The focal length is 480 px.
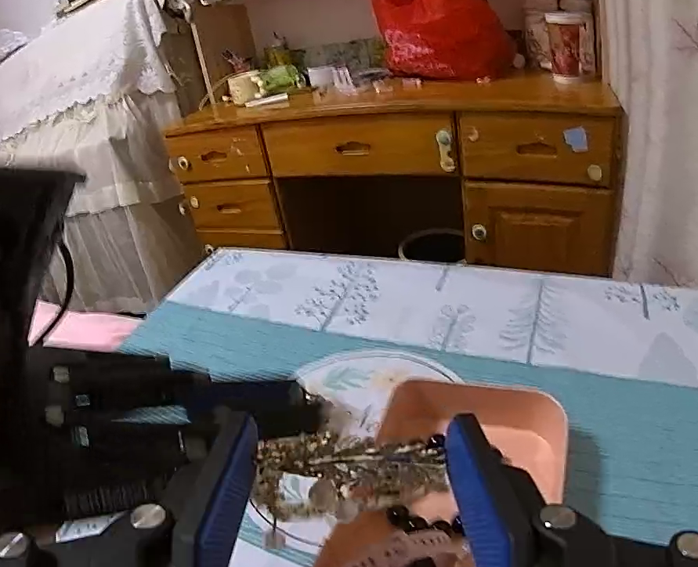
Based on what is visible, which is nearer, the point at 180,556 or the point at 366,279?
the point at 180,556

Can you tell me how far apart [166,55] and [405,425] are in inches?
55.36

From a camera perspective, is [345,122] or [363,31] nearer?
[345,122]

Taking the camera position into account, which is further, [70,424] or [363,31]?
[363,31]

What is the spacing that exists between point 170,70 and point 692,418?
1.531 metres

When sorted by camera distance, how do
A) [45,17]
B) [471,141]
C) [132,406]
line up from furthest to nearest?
[45,17]
[471,141]
[132,406]

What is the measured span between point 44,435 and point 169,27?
1.505 metres

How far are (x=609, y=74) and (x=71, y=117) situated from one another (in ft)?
5.259

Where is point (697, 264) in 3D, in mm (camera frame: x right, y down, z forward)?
(494, -31, 550)

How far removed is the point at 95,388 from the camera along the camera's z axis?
17.7 centimetres

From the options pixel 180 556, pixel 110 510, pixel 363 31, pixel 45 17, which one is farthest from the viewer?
pixel 45 17

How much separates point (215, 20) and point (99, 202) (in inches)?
27.74

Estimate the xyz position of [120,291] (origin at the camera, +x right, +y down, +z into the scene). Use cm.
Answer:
(-83.6, 2.5, 161.4)

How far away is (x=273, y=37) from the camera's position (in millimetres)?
1521

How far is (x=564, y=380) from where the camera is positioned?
37.1 cm

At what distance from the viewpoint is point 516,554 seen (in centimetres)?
6.6

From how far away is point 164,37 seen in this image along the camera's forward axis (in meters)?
1.281

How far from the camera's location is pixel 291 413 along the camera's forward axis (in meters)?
0.189

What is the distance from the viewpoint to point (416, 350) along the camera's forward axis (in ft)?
1.442

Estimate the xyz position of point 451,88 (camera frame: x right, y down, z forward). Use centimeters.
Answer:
(23.9, -45.7, 104.1)

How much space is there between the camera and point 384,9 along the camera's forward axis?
3.406ft

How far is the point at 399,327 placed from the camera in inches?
18.54

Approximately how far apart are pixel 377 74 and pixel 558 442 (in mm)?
1185
